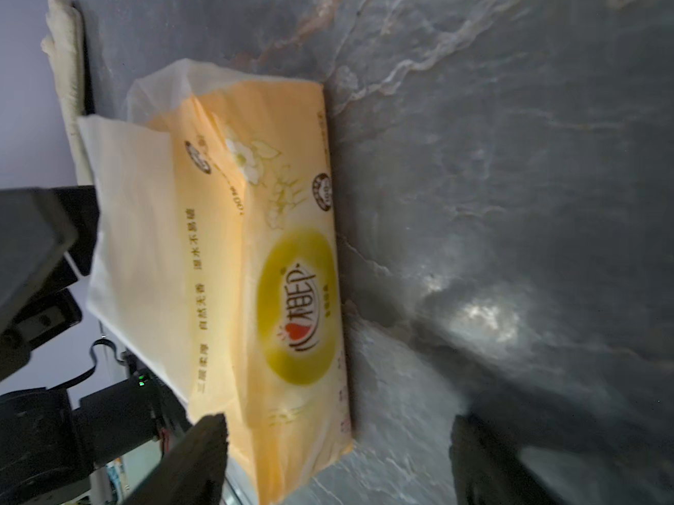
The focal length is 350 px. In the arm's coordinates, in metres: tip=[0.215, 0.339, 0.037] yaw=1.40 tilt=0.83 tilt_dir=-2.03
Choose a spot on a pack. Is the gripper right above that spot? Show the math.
Pack: pixel (283, 288)
Going straight down, the gripper lands at: (398, 391)
Error right in the image: about -0.024 m
Error up in the image: about 0.034 m
Image right, in the arm's axes = (cos(yaw), sin(yaw)) = (cos(1.40), sin(1.40)) = (0.170, 0.985)
Image up, in the arm's axes = (-sin(yaw), cos(yaw)) = (-0.985, 0.170)
Move = error right * image right + error up * image up = -0.024 * (0.170, 0.985) + 0.034 * (-0.985, 0.170) = (-0.038, -0.018) m
New position = tip + move = (0.215, 0.339) + (-0.038, -0.018) = (0.177, 0.321) m
Length of the move = sqrt((-0.038)^2 + (-0.018)^2) = 0.042 m
Lined up (within 0.02 m)? 0.042 >= 0.02, so no
